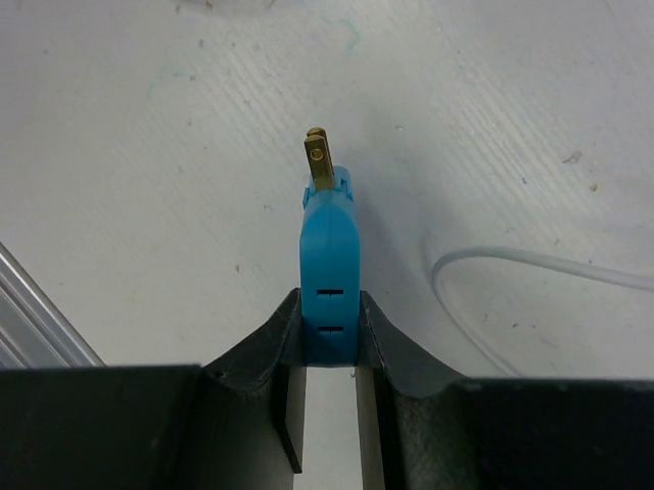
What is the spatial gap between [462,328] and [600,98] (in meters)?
0.111

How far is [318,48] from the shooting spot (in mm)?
173

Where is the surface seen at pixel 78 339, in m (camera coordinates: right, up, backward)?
(-0.156, -0.054, -0.242)

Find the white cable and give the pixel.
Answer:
[533, 259]

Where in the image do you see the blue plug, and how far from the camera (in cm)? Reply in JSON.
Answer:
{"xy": [329, 255], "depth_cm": 10.8}

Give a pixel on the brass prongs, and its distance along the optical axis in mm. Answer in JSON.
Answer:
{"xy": [319, 161], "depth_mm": 123}

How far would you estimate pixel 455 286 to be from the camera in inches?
7.31

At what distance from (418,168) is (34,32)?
20.2 cm

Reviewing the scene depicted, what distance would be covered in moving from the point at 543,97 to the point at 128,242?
212 millimetres

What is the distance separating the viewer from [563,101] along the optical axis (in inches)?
6.22

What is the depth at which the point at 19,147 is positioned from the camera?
0.217m

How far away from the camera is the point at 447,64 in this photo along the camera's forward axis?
0.537ft

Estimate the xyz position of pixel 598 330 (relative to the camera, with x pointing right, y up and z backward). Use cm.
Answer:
(11.7, -3.5, -17.7)

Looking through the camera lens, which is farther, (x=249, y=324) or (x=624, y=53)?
(x=249, y=324)

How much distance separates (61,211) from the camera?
22.2 centimetres

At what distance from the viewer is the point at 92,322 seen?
0.778 feet

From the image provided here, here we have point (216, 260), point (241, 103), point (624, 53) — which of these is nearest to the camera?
point (624, 53)

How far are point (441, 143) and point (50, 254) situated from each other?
22.5cm

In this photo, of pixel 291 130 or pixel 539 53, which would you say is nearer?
pixel 539 53

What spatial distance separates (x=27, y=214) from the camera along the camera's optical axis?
22.8cm
